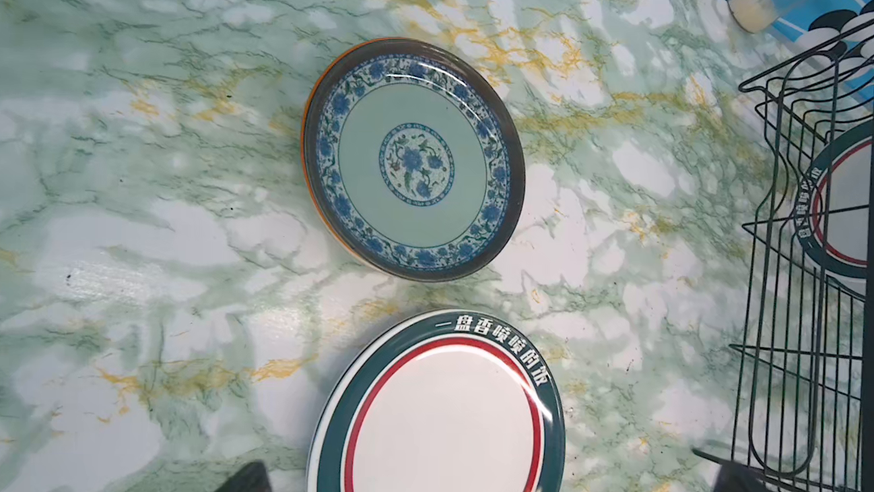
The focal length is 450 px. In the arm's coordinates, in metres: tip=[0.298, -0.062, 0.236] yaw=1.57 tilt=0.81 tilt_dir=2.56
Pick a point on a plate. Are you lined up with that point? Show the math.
Plate: pixel (436, 458)
Spot straight below the gripper: (307, 374)
Offset right in the image: about 0.089 m
Offset up in the image: about -0.058 m
Image right, in the arm's axes = (cos(yaw), sin(yaw)) = (cos(1.57), sin(1.57)) = (0.001, 1.000)
Image up, in the arm's axes = (-sin(yaw), cos(yaw)) = (-1.000, 0.001)
Move = offset right * image right + offset up * image up = 0.089 * (0.001, 1.000) + (-0.058) * (-1.000, 0.001) = (0.058, 0.089) m
New position = tip + move = (0.298, -0.062) + (0.058, 0.089) = (0.356, 0.027) m
Distance to move = sqrt(0.058^2 + 0.089^2) = 0.106 m
Lined up (within 0.02 m)? 0.106 >= 0.02, so no
